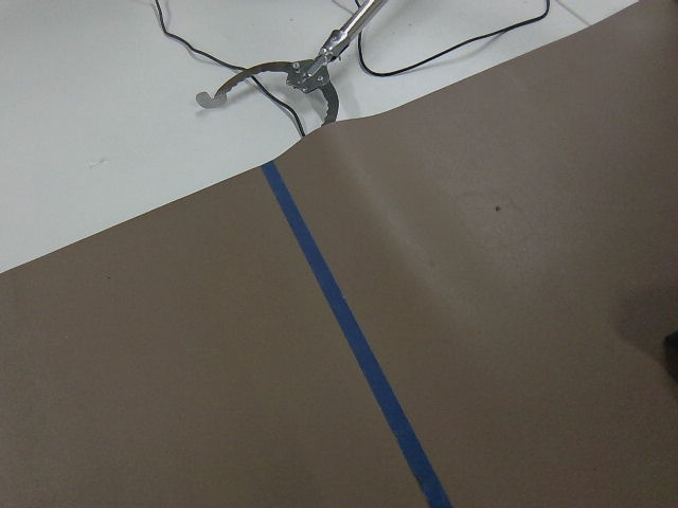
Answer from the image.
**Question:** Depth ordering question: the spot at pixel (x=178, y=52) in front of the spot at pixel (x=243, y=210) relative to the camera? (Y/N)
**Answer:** N.

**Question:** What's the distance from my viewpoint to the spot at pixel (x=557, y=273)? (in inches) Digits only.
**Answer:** 11.5

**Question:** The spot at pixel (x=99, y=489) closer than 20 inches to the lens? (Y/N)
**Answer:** Y.

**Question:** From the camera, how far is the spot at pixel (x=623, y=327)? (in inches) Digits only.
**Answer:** 10.6

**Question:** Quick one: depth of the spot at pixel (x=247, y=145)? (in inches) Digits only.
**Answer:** 20.4

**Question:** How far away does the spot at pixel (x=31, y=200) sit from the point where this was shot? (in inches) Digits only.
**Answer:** 20.2

